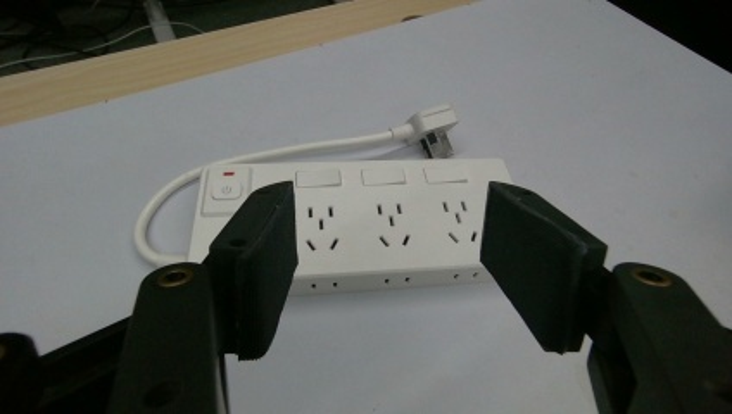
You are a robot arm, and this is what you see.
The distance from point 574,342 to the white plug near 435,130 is 0.225 m.
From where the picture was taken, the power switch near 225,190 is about 0.236 m away.
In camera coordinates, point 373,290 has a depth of 0.235 m.
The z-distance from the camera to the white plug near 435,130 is 0.286 m.
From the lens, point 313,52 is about 0.371 m away.
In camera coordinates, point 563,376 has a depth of 0.215 m.
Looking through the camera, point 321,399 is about 0.199 m away.
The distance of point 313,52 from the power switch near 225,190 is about 0.200 m.
